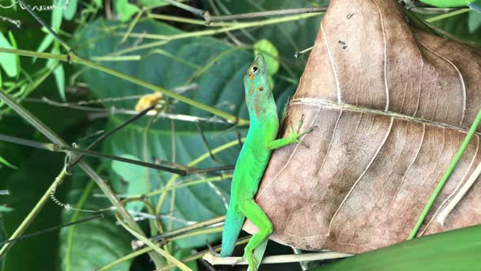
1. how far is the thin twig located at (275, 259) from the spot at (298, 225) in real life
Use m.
approx 0.033 m
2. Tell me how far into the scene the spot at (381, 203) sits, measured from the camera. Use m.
Somewhere near 0.306 m.
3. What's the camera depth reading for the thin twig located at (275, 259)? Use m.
About 0.341 m from the camera.
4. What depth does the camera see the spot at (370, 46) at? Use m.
0.300 m, roughly.
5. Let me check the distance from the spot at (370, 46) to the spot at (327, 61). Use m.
Best guess: 0.019 m.
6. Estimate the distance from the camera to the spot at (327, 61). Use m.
It's about 0.302 m away.
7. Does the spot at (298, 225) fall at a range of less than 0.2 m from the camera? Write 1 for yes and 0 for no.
0
